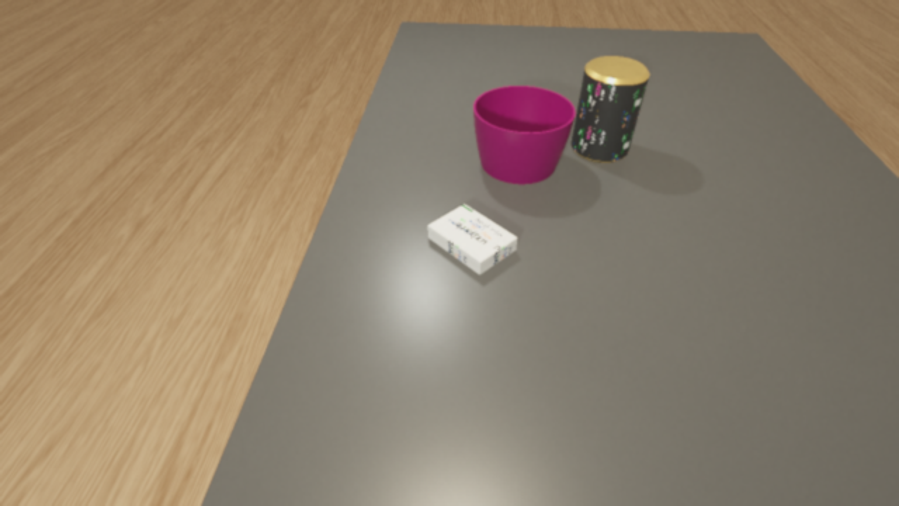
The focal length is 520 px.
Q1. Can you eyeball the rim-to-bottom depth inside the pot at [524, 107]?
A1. 0.07 metres

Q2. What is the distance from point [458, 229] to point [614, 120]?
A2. 0.24 metres

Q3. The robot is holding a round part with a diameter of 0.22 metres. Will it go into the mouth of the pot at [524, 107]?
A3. No

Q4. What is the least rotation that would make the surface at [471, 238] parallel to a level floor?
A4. 0 degrees

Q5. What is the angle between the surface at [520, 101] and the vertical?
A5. 7 degrees

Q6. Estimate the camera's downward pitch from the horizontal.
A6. 42 degrees

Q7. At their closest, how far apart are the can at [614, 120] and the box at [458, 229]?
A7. 0.19 metres

